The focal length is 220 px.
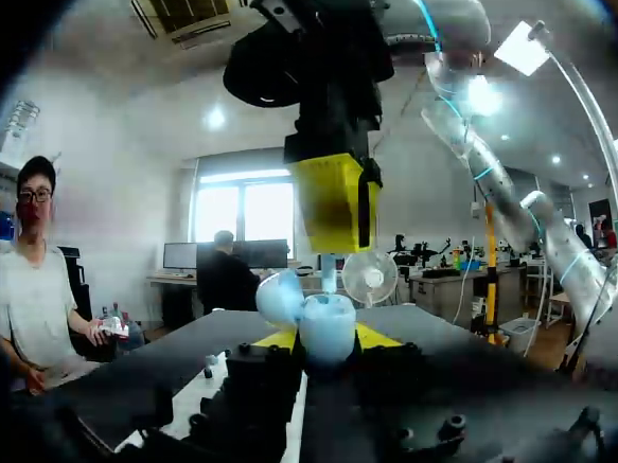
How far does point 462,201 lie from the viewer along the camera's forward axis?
2.684m

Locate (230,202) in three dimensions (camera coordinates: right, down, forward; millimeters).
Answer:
(-1139, -419, 3085)

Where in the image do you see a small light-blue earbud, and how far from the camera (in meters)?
(327, 268), 0.109 meters

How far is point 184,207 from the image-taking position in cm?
297.7

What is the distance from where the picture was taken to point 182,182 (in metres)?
3.029

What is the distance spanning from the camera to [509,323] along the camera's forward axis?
110.3 cm

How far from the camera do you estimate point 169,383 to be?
21.3cm

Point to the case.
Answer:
(327, 327)

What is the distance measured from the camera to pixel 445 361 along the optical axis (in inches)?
9.87

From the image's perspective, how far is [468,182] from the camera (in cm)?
270.9

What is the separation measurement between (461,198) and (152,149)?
174.01 inches

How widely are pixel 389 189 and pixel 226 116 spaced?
224.9 cm

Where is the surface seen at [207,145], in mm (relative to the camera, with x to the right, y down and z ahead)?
(-1427, -1196, 2717)

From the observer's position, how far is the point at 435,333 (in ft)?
1.250

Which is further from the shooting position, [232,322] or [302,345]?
[232,322]

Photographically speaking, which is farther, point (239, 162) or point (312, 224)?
point (239, 162)

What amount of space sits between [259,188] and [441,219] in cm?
261.1

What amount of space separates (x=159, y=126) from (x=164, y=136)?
22.1 centimetres

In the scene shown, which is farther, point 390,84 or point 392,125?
point 392,125
